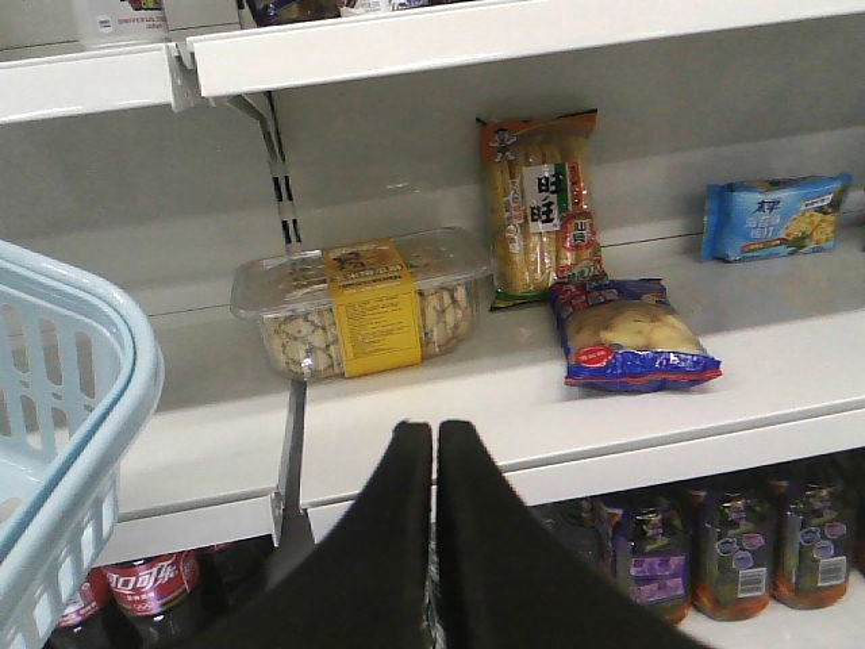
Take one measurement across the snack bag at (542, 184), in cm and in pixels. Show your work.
True size ≈ 17.5 cm
Edge pixels: (537, 120), (550, 284)
Size in pixels = √((550 - 537)² + (284 - 120)²) = 165 px
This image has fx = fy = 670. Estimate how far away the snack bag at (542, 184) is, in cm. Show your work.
Depth = focal length · true size / size in pixels = 670 · 17.5 / 165 = 71.1 cm
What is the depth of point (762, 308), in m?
0.651
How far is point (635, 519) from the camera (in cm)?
63.6
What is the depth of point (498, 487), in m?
0.092
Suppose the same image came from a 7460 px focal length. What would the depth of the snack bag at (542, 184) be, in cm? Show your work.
Depth = focal length · true size / size in pixels = 7460 · 17.5 / 165 = 791.2 cm
